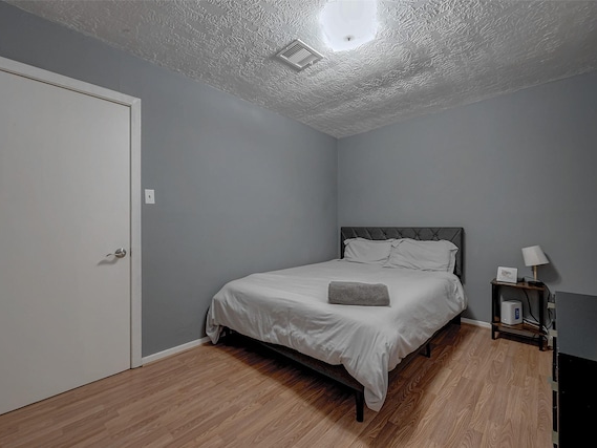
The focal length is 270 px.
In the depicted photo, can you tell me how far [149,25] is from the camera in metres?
1.89

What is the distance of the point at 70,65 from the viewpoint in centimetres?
192

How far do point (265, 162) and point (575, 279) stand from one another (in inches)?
133

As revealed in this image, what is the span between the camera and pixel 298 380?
2051 millimetres

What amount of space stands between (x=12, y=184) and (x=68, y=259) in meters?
0.58

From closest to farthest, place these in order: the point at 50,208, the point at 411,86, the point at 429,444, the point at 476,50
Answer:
the point at 429,444
the point at 50,208
the point at 476,50
the point at 411,86

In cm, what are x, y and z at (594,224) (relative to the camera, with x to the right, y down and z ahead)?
(273, 0, 257)

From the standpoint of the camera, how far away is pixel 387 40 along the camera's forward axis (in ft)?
6.80

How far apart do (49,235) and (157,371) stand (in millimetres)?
1304

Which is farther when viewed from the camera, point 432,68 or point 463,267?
point 463,267

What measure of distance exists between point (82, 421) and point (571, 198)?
4.33 metres

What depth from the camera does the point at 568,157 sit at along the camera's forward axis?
2683mm

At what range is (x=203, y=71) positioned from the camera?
2.49 metres

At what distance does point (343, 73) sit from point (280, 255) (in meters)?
2.16

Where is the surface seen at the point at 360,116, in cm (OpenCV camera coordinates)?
(81, -141, 358)

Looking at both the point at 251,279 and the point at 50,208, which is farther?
the point at 251,279

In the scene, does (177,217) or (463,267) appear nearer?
(177,217)

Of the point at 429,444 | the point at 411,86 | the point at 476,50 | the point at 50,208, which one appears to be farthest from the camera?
the point at 411,86

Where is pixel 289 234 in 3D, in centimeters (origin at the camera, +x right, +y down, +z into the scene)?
(-13, 14, 365)

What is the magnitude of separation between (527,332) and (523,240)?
0.92 meters

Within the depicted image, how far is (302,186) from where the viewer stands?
3.84 m

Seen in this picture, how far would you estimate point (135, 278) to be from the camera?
2.21 m

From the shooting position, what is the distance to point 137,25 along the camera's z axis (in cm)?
189
